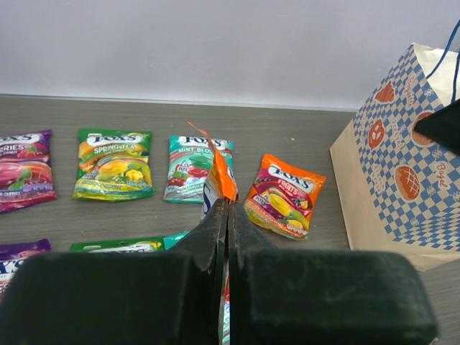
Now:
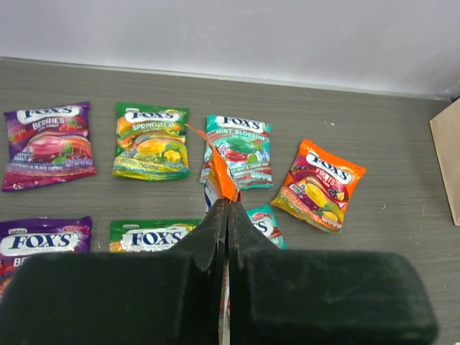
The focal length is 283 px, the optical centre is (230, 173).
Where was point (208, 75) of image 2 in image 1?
[170, 100]
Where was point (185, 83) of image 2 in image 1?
[147, 108]
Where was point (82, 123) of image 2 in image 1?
[42, 149]
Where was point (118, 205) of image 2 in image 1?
[79, 228]
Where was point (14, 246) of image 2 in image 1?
out of view
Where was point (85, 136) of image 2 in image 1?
[45, 161]
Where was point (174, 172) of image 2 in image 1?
[137, 191]
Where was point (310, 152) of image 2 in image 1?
[272, 165]
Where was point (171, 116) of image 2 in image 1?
[133, 138]
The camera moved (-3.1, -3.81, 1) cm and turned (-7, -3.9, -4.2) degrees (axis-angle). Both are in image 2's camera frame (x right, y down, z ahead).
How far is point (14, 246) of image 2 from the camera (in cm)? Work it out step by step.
Same point in image 1: out of view, so can't triangulate
Depth by eye: about 38.4 cm
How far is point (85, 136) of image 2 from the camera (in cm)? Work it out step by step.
Same point in image 1: (45, 161)
Lens distortion: small
Without the rotation = (45, 161) rotated by (7, 3.9, 4.2) degrees = (71, 115)
Disparity in y = 115 - 136 = -21 px
Pixels from centre = 115 - 173 = -58 px
Depth = (focal length * move down - pixels from centre * move ahead) / disparity = (283 * (-3.81) - (-58) * 1) / (-21) = (-1078.23 - (-58)) / (-21) = -1020.23 / (-21) = 48.6 cm
